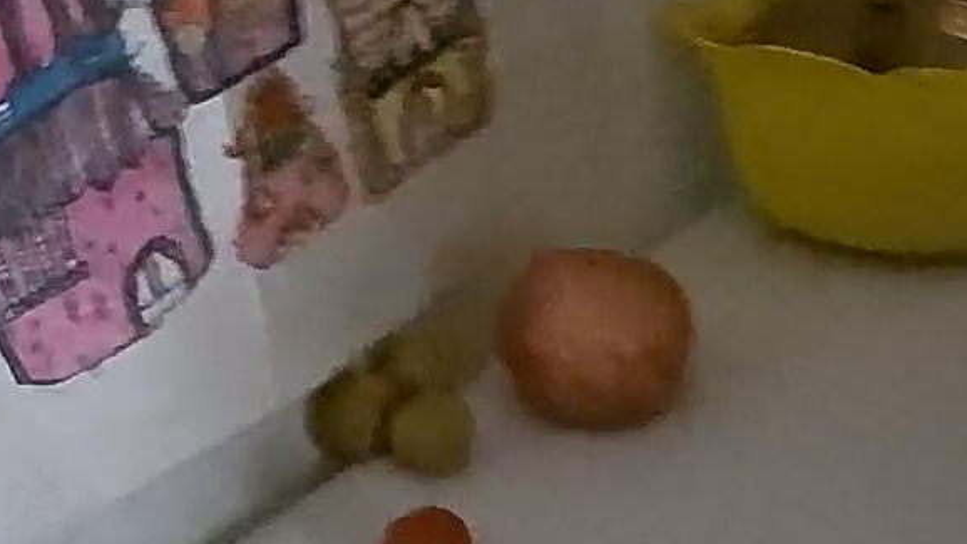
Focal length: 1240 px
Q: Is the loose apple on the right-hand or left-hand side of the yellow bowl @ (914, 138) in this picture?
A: left
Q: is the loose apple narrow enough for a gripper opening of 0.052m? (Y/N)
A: N
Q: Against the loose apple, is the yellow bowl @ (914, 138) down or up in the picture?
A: up
